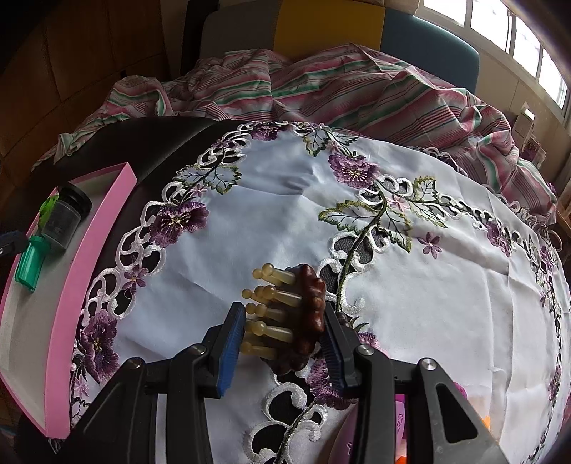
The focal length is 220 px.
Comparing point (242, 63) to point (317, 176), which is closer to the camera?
point (317, 176)

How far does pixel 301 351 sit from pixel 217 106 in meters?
0.493

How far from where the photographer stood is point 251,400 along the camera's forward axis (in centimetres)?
11.5

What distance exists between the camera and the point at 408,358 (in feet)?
0.425

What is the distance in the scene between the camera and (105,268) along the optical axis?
0.157m

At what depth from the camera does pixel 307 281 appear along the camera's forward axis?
0.368ft

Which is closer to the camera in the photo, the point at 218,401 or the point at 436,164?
the point at 218,401

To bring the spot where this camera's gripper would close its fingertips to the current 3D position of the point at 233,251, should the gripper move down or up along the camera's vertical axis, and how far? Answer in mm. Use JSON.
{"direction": "up", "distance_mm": 35}

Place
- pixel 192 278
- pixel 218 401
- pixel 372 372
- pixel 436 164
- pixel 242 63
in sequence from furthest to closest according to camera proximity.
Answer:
pixel 242 63 > pixel 436 164 > pixel 192 278 > pixel 218 401 > pixel 372 372

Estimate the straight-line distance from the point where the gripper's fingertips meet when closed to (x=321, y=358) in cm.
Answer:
4.5

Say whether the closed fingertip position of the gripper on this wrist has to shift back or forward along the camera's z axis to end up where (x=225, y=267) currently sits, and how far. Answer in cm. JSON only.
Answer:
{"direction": "forward", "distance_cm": 3.7}

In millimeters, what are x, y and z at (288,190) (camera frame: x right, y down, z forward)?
(8, -58, 212)

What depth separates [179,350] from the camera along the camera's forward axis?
128 mm

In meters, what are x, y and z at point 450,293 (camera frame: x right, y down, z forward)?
(0.159, 0.041, 0.156)

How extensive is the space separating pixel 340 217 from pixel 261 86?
0.438m

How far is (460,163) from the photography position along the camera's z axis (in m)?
0.264

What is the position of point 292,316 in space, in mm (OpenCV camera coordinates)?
(6, 32, 103)

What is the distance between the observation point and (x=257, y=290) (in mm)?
112

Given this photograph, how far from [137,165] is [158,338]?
26.1cm

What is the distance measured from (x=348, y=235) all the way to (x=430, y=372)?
14.1 centimetres

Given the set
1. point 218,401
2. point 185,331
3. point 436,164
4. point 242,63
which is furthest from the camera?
point 242,63

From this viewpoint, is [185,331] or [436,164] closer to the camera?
[185,331]

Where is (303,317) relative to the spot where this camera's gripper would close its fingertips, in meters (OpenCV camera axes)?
(0.010, -0.005, -0.030)

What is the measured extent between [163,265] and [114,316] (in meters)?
0.064

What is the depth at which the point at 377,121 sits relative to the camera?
35.3 centimetres

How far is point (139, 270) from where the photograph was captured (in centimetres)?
15.9

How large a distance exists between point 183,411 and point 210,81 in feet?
2.221
